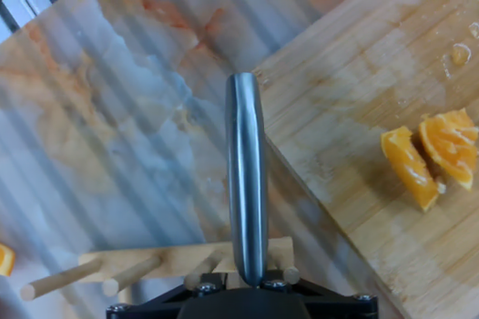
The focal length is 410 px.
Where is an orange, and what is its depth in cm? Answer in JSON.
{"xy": [449, 131], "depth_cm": 27.2}
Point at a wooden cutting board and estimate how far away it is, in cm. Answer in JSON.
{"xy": [364, 74], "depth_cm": 30.2}
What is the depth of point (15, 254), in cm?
31.1
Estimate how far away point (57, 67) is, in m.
0.33
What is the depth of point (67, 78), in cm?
32.4
